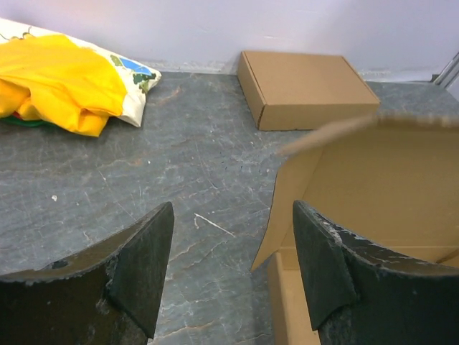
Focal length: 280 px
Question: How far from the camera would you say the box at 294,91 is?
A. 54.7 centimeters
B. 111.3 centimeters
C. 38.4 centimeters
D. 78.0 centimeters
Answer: A. 54.7 centimeters

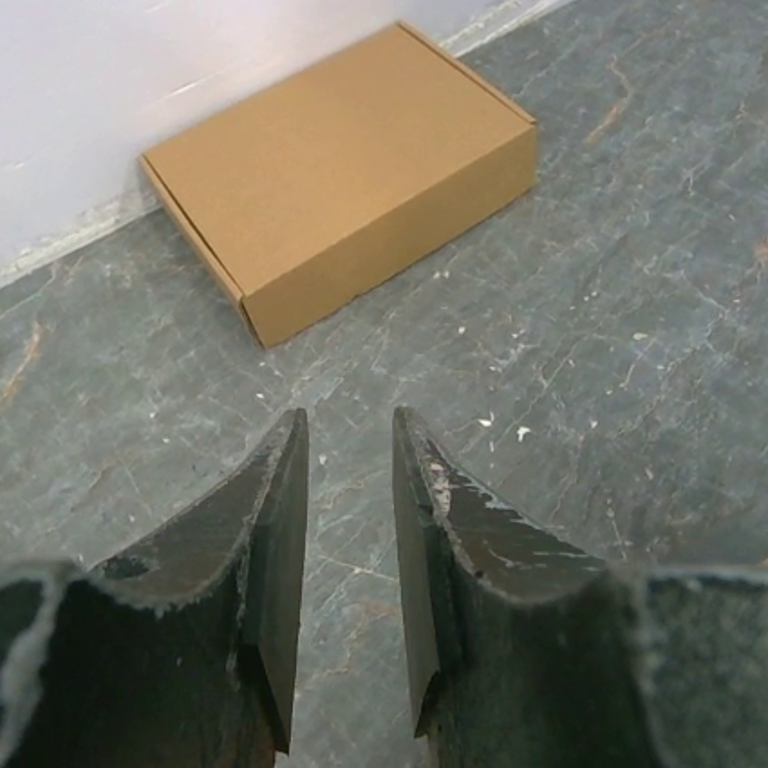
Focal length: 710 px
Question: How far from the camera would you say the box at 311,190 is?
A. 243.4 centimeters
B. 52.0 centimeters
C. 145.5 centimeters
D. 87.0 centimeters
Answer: B. 52.0 centimeters

